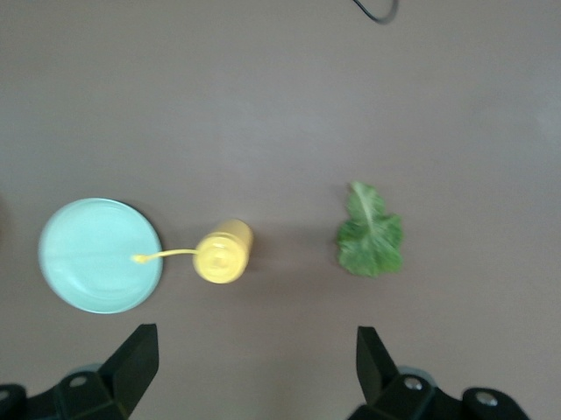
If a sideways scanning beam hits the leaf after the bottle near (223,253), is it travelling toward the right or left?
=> right
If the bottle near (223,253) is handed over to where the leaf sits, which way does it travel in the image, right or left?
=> right
